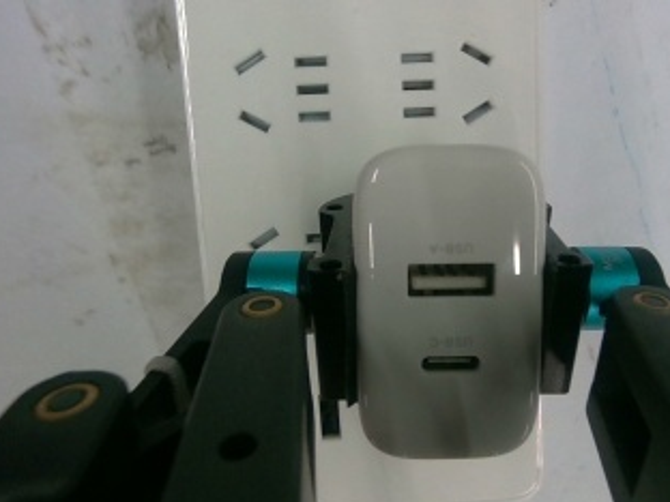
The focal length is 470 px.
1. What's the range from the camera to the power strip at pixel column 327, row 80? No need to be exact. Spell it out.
one hundred nine millimetres
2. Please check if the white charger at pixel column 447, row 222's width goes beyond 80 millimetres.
no
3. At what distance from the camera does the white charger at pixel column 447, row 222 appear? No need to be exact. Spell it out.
eighty-four millimetres
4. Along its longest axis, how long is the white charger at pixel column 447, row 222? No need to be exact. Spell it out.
sixty millimetres
